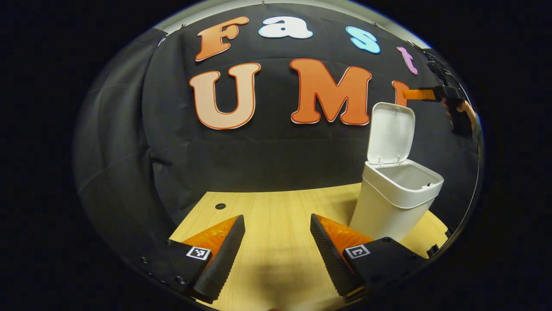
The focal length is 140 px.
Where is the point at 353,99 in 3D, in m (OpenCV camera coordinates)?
(0.329, -0.286, 0.469)

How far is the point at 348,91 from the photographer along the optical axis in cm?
45.3

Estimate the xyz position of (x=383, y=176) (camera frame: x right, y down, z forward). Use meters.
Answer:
(0.242, 0.043, 0.242)

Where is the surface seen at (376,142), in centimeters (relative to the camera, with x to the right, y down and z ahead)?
(29.0, -5.4, 32.1)

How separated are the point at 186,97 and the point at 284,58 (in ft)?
1.47

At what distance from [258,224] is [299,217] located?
0.547 ft

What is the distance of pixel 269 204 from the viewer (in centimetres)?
60.0

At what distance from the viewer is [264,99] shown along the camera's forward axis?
1.571 feet

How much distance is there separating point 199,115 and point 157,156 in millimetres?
269

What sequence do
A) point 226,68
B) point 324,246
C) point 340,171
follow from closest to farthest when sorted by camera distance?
point 324,246
point 226,68
point 340,171

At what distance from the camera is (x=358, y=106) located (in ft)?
1.58

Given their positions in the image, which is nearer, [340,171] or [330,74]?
[330,74]

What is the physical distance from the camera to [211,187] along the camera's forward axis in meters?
0.68

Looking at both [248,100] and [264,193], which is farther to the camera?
[264,193]

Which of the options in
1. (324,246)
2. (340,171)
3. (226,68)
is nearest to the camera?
(324,246)

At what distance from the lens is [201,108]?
48.0 centimetres

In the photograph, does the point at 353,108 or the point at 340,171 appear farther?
the point at 340,171

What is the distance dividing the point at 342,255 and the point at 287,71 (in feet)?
1.88

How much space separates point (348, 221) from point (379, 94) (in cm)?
66.0

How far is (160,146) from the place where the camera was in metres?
0.42

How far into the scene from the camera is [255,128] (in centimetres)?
53.5

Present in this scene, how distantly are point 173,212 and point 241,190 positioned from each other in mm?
399

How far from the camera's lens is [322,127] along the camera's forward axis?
0.54 metres
